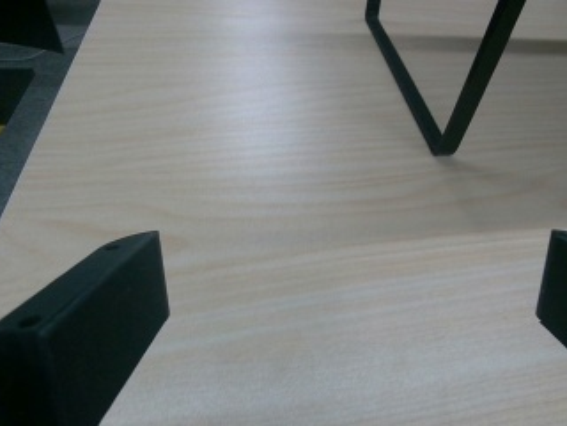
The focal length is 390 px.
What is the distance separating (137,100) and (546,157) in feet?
0.964

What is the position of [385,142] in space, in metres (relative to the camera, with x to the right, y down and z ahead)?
(0.071, -0.048, 0.261)

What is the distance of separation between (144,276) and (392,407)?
121mm

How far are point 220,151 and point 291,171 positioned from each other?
0.048 metres

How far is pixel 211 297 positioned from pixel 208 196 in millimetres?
64

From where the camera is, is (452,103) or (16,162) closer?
(452,103)

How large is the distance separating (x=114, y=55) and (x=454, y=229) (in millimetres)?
288

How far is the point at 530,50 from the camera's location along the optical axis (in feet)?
1.190

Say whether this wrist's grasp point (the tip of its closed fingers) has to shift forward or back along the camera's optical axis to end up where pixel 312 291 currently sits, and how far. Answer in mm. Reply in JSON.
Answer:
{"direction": "forward", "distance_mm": 75}

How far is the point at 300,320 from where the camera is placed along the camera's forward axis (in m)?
0.178

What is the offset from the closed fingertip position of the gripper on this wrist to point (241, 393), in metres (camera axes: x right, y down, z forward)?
(-0.037, 0.066, 0.046)

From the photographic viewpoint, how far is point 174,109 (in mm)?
277

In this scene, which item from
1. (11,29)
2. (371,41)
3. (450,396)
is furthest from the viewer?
(11,29)

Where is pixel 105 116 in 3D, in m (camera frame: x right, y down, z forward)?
(-0.119, -0.065, 0.269)

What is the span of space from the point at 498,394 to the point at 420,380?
0.111 feet

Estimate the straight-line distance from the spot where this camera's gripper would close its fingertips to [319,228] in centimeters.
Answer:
10.1

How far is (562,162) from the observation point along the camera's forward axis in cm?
25.4

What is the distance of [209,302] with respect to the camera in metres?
0.184

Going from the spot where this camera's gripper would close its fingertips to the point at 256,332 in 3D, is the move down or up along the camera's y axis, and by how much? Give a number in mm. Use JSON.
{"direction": "down", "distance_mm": 46}

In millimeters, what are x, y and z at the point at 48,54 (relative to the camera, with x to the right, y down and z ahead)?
(-855, -581, 1484)

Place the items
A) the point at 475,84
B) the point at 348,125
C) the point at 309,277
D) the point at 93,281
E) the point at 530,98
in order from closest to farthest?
the point at 93,281 < the point at 309,277 < the point at 475,84 < the point at 348,125 < the point at 530,98

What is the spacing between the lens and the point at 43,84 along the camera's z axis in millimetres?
1359

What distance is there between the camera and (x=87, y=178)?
232 millimetres

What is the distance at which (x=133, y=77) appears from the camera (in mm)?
300

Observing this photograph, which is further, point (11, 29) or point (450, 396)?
point (11, 29)

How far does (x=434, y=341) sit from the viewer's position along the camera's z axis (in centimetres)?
17.1

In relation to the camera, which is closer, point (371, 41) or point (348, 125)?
point (348, 125)
